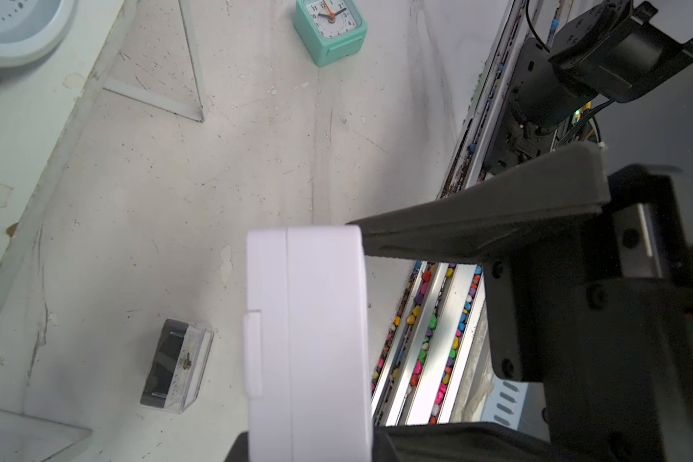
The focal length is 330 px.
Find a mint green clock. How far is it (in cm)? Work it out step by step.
Location: (330, 25)
Opposite edges: (302, 39), (357, 8)
Span in the image = sqrt((357 - 302)^2 + (39 - 8)^2) = 63 px
Real span: about 7.0 cm
Depth = focal length * real span / span in the image = 330 * 7.0 / 63 = 36.7 cm
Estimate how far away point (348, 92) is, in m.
0.374
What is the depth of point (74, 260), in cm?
28.4
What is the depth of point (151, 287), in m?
0.292
